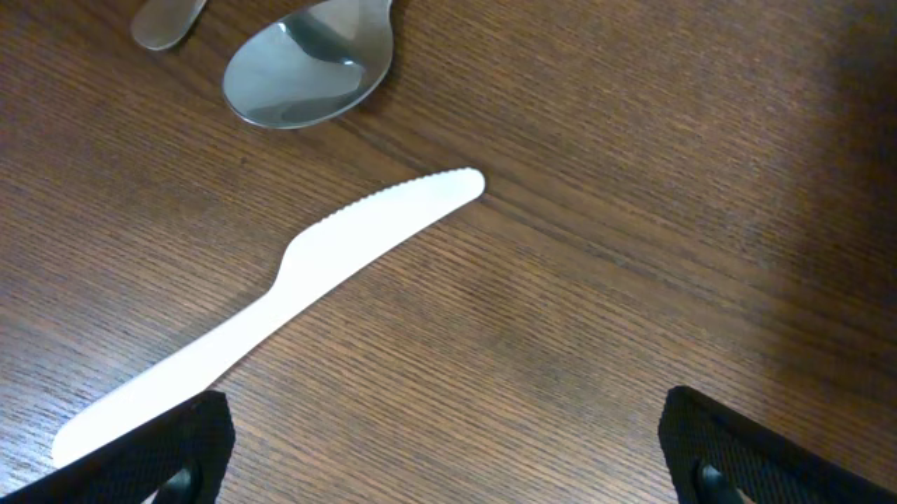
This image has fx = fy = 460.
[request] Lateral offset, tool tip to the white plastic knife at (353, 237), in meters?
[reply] 0.033 meters left.
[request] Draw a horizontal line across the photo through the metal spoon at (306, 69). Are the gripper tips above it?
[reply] No.
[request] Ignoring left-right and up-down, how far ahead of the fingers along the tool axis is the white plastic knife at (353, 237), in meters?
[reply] Approx. 0.076 meters.
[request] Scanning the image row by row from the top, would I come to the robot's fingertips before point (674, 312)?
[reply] No.
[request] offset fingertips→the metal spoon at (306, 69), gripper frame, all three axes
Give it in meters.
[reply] 0.047 meters left, 0.061 meters up, 0.090 meters forward.
